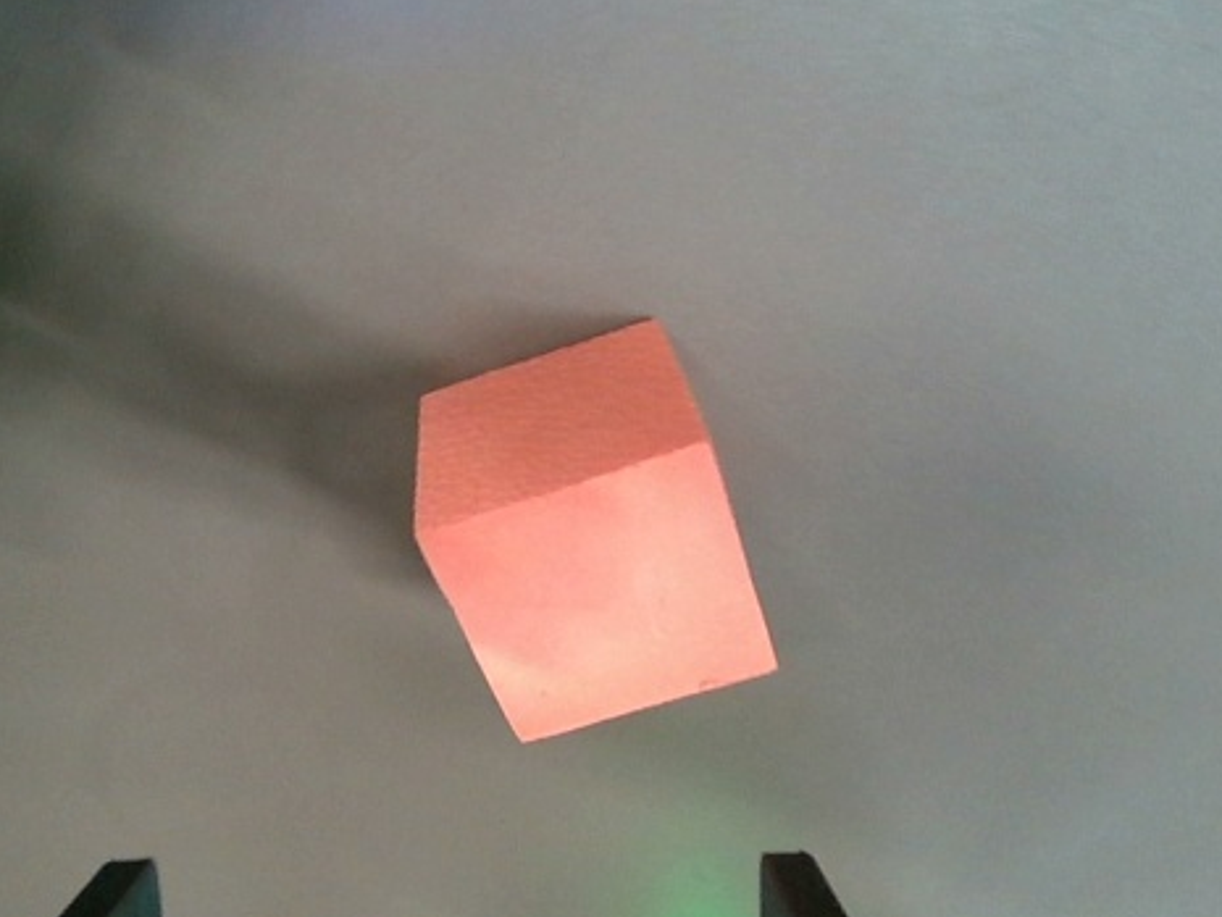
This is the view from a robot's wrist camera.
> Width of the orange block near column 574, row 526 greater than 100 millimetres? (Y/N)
N
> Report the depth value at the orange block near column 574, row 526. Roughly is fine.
~8 inches
